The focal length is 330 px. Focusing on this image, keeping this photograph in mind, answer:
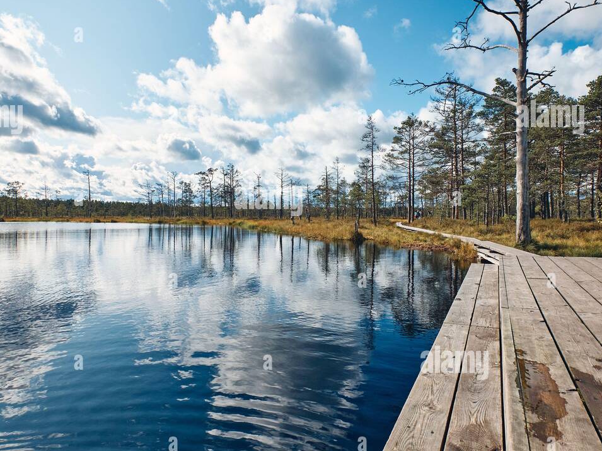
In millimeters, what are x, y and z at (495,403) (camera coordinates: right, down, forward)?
(1462, 1369, 2660)

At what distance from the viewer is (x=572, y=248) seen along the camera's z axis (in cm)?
1283

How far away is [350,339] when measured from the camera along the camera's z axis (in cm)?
753

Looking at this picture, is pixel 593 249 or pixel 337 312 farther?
pixel 593 249

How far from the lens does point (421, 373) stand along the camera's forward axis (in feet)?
10.0

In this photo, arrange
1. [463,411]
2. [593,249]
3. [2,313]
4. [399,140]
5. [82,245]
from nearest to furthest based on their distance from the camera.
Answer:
[463,411], [2,313], [593,249], [82,245], [399,140]

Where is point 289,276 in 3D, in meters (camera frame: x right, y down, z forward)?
(-0.64, 2.33, 14.68)

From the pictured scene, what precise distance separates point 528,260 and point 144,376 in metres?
10.7

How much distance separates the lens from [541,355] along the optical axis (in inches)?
140

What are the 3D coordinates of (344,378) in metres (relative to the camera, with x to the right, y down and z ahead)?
(0.71, 2.67, 5.77)

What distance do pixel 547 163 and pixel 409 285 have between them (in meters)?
30.3

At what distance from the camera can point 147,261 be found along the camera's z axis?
18707 mm

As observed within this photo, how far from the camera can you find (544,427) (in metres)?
2.31

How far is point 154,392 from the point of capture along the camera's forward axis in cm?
512

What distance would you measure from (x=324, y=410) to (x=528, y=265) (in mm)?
7502

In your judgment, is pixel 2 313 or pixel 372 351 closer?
pixel 372 351

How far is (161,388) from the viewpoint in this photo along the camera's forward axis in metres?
5.22

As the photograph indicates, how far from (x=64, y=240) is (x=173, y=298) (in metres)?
27.0

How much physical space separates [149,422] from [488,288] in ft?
20.8

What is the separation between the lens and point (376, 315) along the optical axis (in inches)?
364

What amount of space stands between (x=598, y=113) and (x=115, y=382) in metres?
41.1

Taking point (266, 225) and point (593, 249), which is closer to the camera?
point (593, 249)

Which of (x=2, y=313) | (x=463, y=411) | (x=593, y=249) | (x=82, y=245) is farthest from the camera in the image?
(x=82, y=245)
